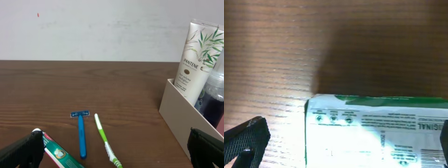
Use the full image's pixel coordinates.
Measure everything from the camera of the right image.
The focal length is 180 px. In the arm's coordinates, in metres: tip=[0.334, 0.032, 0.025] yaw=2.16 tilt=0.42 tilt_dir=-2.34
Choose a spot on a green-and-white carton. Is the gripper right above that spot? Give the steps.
Green-and-white carton: pixel (378, 130)
Going straight down, the gripper lands at: (353, 127)
Offset right in the image ≈ 0.015 m
Offset up in the image ≈ -0.001 m
Image right, in the arm's axes = (cos(yaw), sin(yaw)) = (cos(2.16), sin(2.16)) = (-0.556, 0.831)
Image up, in the arm's axes = (-sin(yaw), cos(yaw)) = (-0.831, -0.556)
Move = offset right · image right + offset up · image up = 0.015 · (-0.556, 0.831) + (-0.001) · (-0.831, -0.556) = (-0.008, 0.013) m
Goal = tip + move = (0.334, 0.032) + (-0.008, 0.013) = (0.326, 0.045) m
Length of the move = √((-0.008)² + 0.013²) = 0.015 m
Lined up (within 0.02 m)? 0.015 < 0.02, so yes
